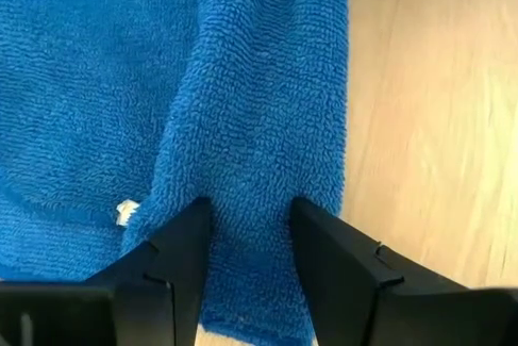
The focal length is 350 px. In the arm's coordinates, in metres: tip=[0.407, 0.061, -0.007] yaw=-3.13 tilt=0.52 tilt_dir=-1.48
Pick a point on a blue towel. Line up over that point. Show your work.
Blue towel: pixel (244, 191)
Going straight down, the gripper lands at: (251, 218)
Offset right in the image ≈ -0.003 m
Offset up in the image ≈ 0.008 m
Image right, in the arm's axes = (cos(yaw), sin(yaw)) = (cos(-3.13), sin(-3.13)) = (-1.000, -0.012)
Image up, in the arm's axes = (-sin(yaw), cos(yaw)) = (0.012, -1.000)
Move = offset right · image right + offset up · image up = -0.003 · (-1.000, -0.012) + 0.008 · (0.012, -1.000) = (0.003, -0.008) m
Goal = tip + move = (0.407, 0.061) + (0.003, -0.008) = (0.410, 0.053) m
Length of the move = √(0.003² + (-0.008)²) = 0.009 m
Lined up already (within 0.02 m)? 0.009 < 0.02, so yes
